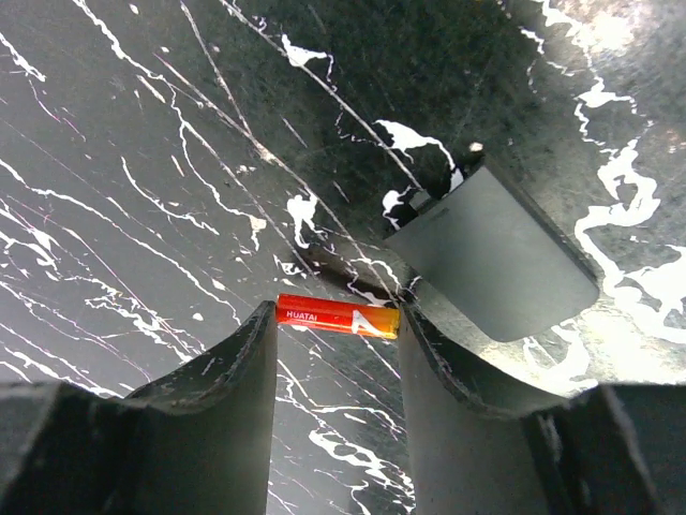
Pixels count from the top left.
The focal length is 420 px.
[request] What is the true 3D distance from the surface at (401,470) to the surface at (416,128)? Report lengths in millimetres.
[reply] 189
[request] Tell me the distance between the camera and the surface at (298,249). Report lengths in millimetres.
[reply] 146
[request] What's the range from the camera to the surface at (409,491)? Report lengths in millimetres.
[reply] 240
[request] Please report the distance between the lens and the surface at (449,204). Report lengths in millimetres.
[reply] 113
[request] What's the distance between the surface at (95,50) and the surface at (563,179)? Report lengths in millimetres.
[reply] 134
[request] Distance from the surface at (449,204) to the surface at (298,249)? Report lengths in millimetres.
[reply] 57
